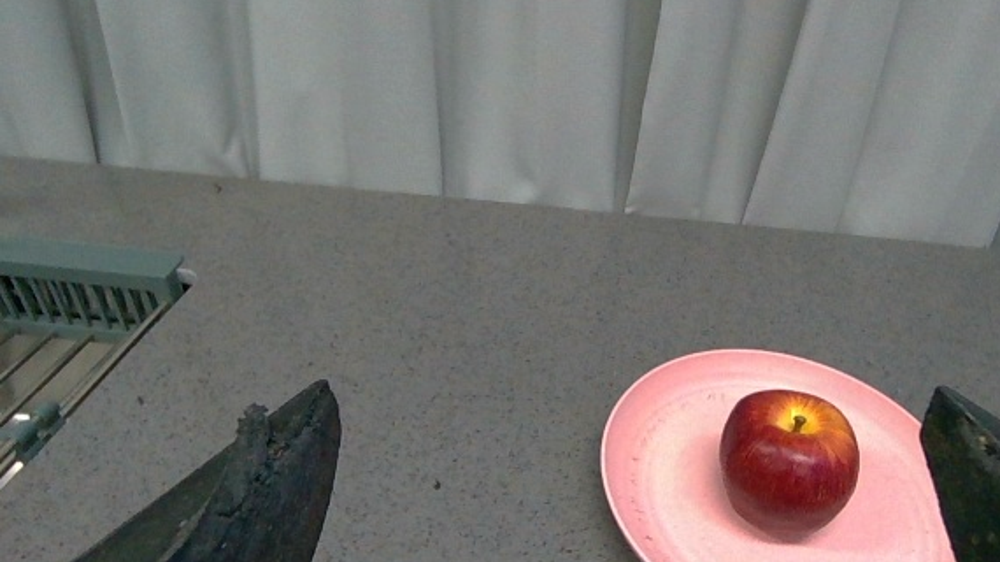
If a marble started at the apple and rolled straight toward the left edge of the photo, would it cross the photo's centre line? Yes
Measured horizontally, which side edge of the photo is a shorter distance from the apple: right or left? Right
